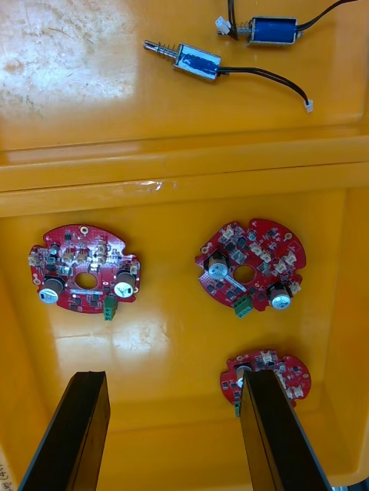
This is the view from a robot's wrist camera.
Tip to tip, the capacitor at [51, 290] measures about 2.2 centimeters.
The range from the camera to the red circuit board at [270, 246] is 25.0 centimeters.
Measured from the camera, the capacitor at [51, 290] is 24.4 centimeters away.
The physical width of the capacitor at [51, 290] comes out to 1.4 centimeters.
